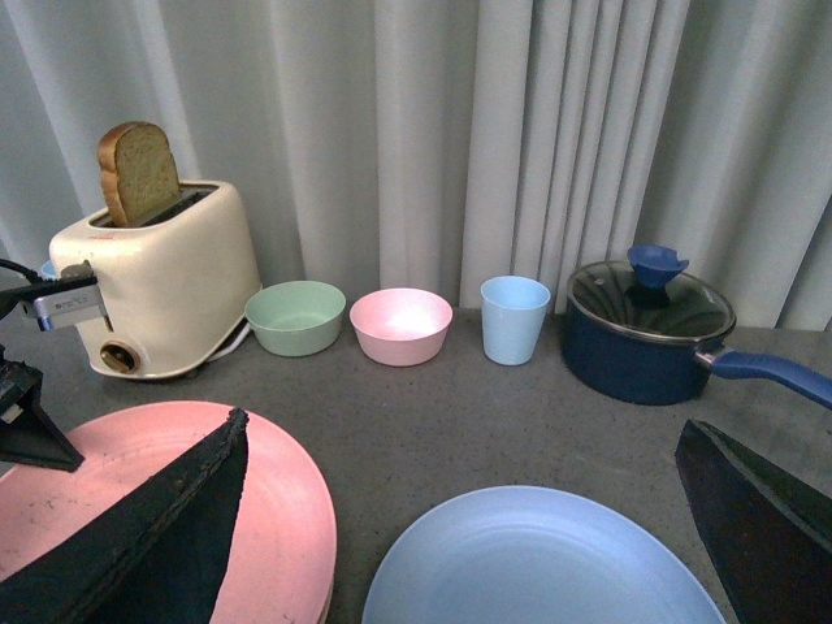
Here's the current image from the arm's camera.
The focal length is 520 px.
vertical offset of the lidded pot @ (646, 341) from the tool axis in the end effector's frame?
down by 7.4 in

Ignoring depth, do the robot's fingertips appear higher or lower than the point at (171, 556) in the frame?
higher

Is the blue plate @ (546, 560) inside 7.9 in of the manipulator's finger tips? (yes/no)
no

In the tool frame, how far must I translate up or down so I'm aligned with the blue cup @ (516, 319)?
down by 7.9 in

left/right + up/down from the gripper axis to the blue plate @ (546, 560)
right by 3.3 in, down by 10.4 in

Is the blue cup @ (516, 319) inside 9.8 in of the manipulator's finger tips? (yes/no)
no

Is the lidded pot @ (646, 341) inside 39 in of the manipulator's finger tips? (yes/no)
yes

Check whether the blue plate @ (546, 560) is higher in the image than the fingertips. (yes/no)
no

